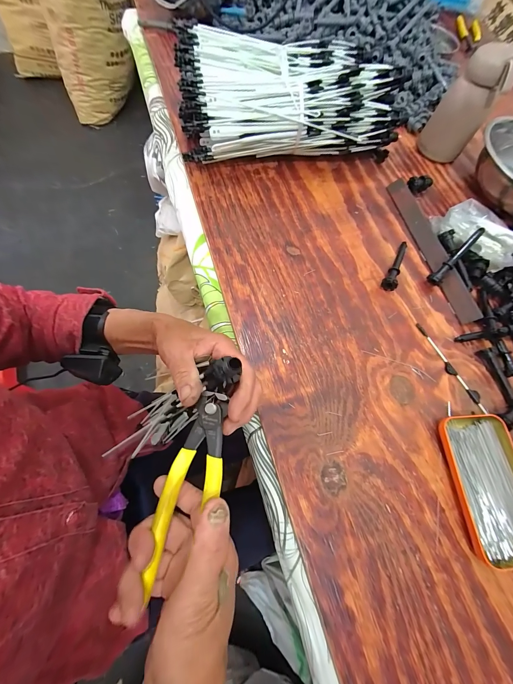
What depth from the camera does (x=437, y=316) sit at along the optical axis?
0.40 metres

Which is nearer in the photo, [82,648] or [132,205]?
[82,648]

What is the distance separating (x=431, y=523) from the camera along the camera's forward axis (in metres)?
0.29

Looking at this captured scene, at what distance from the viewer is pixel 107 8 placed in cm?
139.7

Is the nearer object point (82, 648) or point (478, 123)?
point (82, 648)

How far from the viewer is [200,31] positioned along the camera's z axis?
428 mm

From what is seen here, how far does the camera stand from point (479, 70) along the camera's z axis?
42.6 centimetres

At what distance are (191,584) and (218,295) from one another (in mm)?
309

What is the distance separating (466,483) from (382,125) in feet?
1.64

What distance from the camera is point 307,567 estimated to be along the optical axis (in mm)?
272

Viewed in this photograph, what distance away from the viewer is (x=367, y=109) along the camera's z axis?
40.8 cm

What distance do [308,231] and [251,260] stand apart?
0.11 m

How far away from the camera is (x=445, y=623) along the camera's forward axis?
0.868 ft

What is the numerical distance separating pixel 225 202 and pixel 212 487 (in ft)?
1.33

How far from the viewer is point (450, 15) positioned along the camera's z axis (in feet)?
2.82

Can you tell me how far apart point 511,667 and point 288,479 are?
10.04 inches

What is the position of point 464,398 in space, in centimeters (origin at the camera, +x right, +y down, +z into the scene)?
(26.2, 7.0, 34.9)

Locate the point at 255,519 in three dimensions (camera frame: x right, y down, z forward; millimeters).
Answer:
(-2, 311, 487)

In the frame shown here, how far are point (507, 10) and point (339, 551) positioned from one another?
2.42 m

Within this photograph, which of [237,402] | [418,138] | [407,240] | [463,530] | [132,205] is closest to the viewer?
[237,402]

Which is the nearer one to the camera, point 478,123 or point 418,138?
point 478,123

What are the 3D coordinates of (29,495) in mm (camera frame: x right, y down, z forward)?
(-177, 120, 216)

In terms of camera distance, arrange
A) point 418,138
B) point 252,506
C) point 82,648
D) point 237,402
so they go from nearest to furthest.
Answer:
point 237,402, point 82,648, point 252,506, point 418,138
